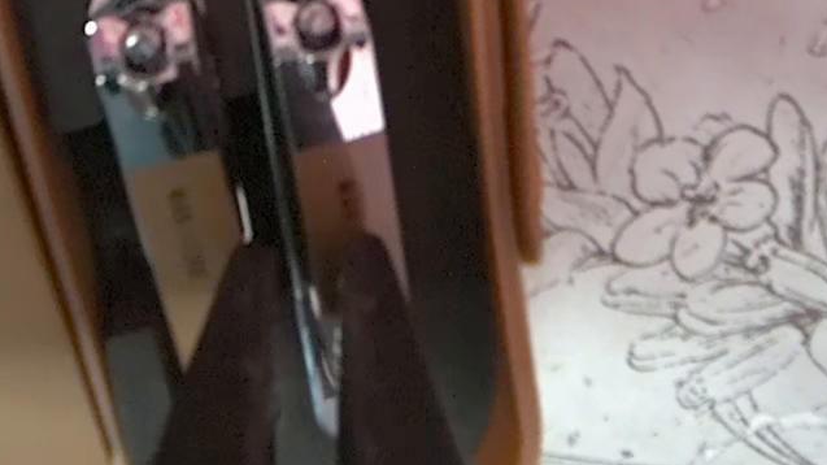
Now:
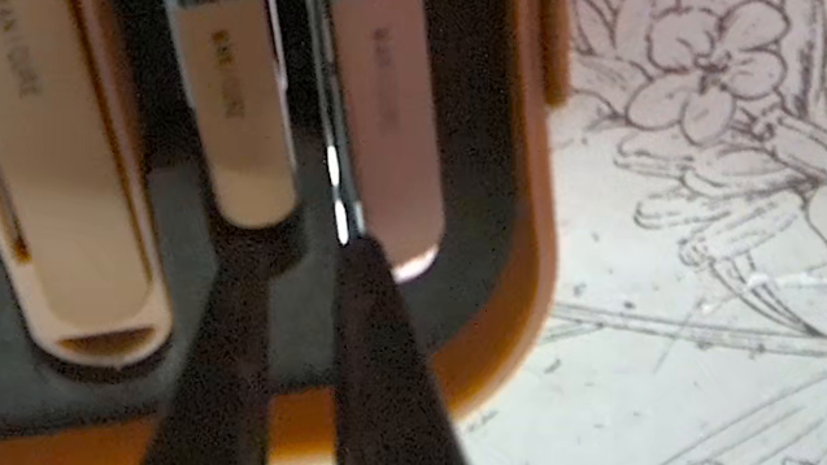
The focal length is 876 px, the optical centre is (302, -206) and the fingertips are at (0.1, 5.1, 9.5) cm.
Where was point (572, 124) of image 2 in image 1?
[556, 264]
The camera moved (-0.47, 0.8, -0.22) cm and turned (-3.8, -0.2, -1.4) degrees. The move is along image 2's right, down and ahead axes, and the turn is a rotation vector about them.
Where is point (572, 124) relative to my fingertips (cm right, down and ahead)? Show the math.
Same point in image 1: (556, 264)
Lens distortion: small, but non-square pixels can throw off triangulation
Estimated depth ≈ 12.0 cm
Right of the camera ≈ 3.7 cm
Down from the camera ≈ 4.2 cm
From the fingertips = (right, down, depth) − fingertips = (3.7, 4.2, 12.0) − (0.1, 5.1, 9.5) = (3.6, -0.9, 2.5) cm
Between the fingers? no
